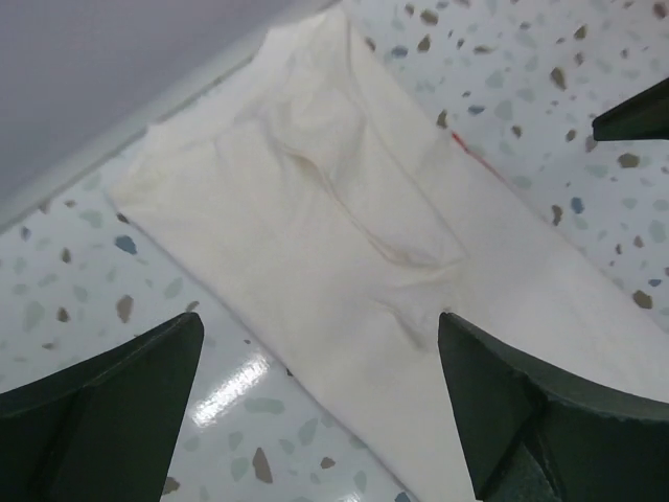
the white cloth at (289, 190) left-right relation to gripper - Left
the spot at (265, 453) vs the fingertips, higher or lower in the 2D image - Lower
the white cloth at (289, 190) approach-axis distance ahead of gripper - 19.7 centimetres
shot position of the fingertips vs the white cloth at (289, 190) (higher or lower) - Lower
